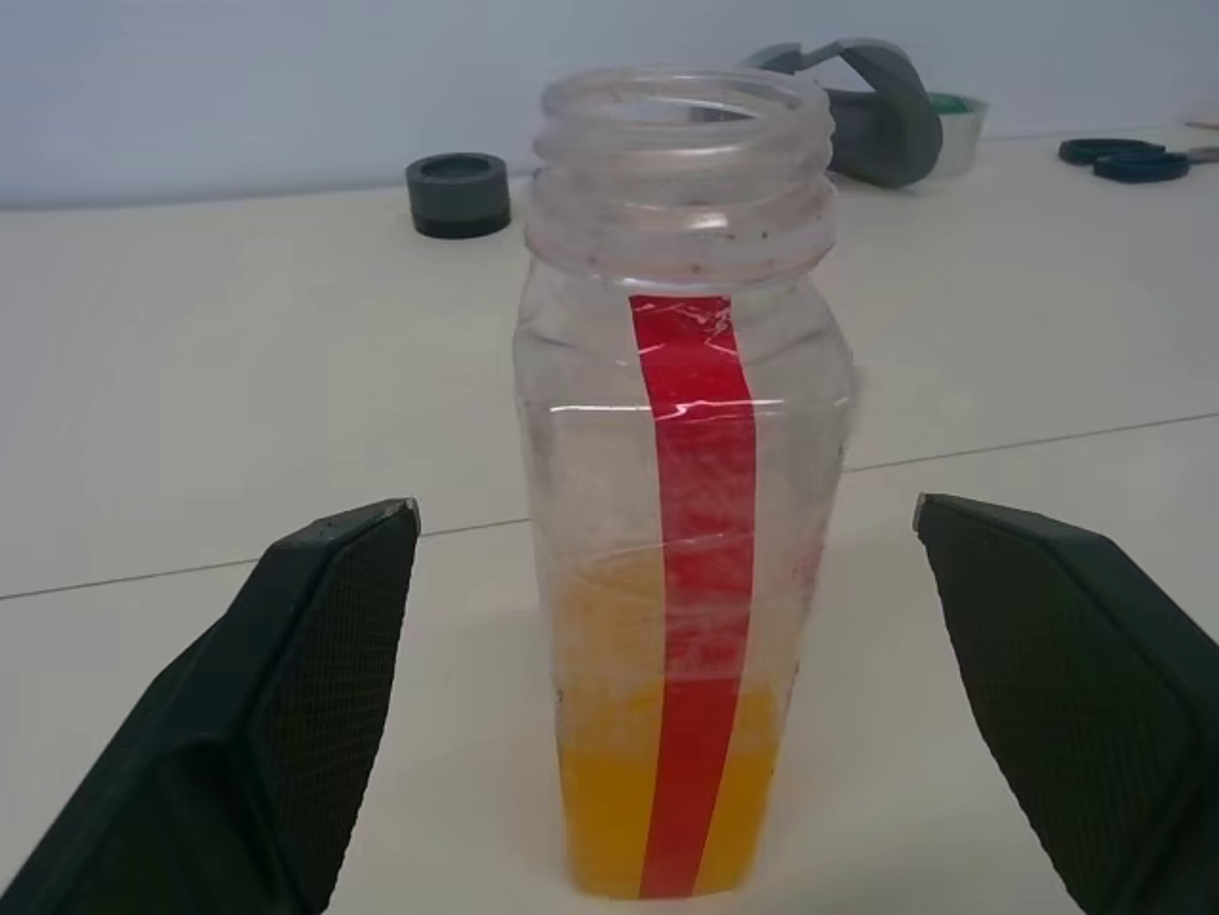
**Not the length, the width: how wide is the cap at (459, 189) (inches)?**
About 2.3 in.

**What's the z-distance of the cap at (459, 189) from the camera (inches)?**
About 17.2 in.

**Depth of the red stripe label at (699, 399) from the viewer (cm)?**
About 9.2 cm.

